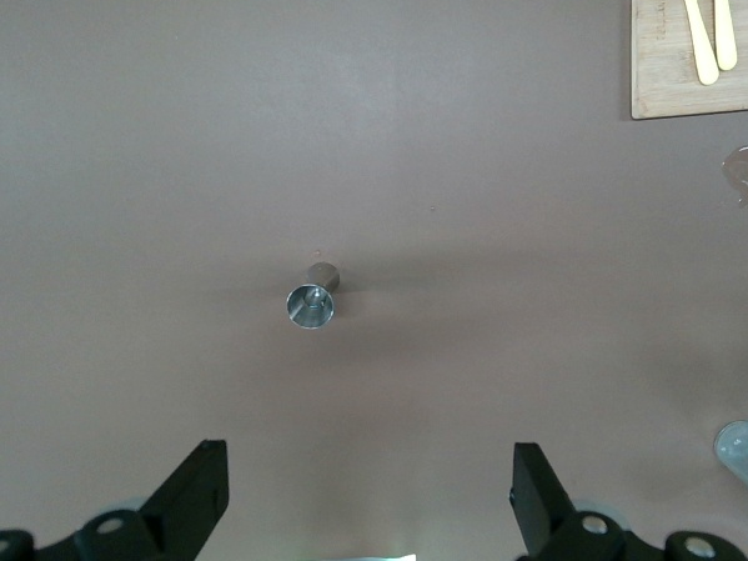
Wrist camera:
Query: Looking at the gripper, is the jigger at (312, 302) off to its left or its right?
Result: left
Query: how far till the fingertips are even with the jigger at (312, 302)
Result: 0.343 m
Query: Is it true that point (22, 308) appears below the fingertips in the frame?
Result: no
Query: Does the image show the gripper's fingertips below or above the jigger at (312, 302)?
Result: below
